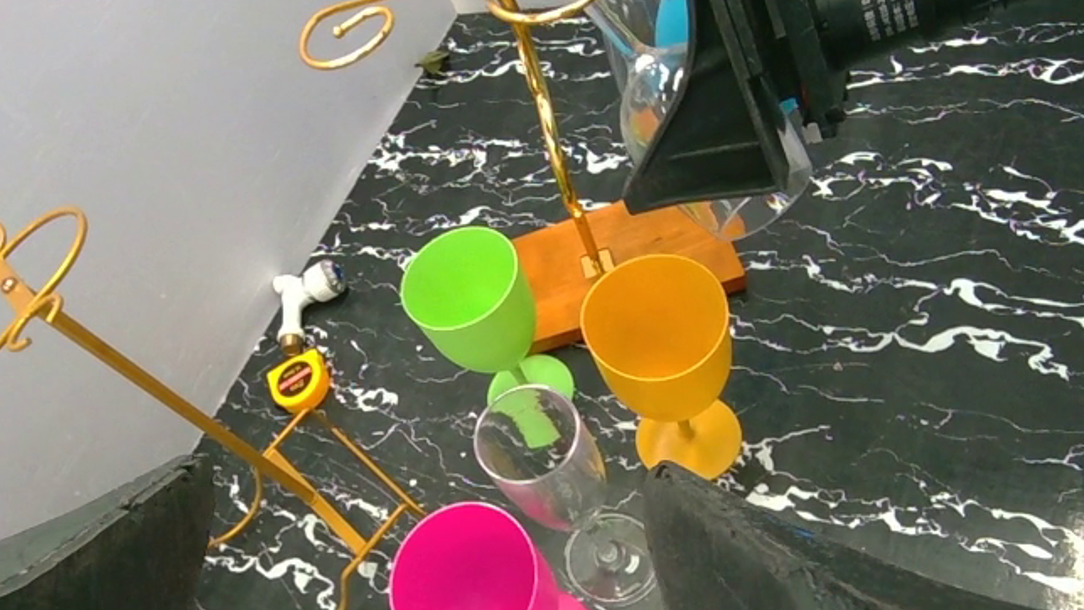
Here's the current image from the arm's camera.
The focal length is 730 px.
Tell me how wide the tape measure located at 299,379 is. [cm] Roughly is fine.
approx. 6 cm
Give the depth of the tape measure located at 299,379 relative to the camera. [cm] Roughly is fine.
approx. 70 cm
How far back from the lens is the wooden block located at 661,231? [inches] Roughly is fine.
approx. 24 in
